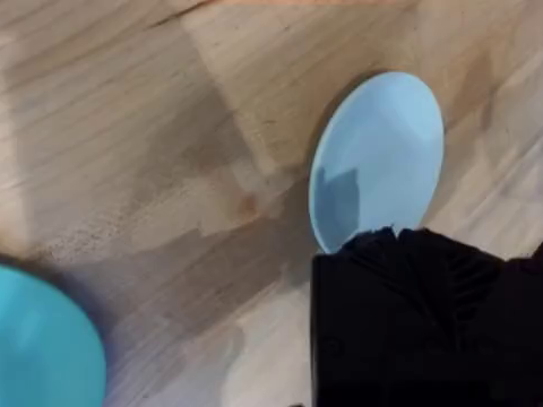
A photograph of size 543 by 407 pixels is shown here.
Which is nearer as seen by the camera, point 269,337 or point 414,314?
point 414,314

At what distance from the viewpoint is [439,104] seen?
26.2 centimetres

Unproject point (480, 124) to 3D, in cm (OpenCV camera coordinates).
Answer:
(15.7, -5.9, 30.0)

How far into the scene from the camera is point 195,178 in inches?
6.85

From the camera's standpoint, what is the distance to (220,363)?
0.698 ft

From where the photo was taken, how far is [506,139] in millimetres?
332

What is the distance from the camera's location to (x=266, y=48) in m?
0.176

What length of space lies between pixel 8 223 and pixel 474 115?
0.942 feet

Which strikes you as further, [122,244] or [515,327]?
[122,244]

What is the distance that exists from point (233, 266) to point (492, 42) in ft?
0.779

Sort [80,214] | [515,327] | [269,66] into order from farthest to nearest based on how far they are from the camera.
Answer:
[269,66] → [80,214] → [515,327]

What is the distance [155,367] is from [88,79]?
12.5 cm

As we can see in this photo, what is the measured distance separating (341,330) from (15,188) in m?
0.113

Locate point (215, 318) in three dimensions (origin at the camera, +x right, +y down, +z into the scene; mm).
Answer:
(-27, 56, 202)

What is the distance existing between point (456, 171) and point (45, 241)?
0.872 feet

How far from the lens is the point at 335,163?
21.3 centimetres

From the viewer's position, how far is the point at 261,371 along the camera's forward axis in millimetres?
234

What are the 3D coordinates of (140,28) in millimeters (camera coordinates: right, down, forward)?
(-44, -60, 146)

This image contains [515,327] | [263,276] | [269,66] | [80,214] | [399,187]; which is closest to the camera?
[515,327]

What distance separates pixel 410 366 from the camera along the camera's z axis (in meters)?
0.112

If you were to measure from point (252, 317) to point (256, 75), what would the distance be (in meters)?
0.121

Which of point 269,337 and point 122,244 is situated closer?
point 122,244

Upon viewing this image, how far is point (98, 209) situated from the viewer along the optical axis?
6.11 inches
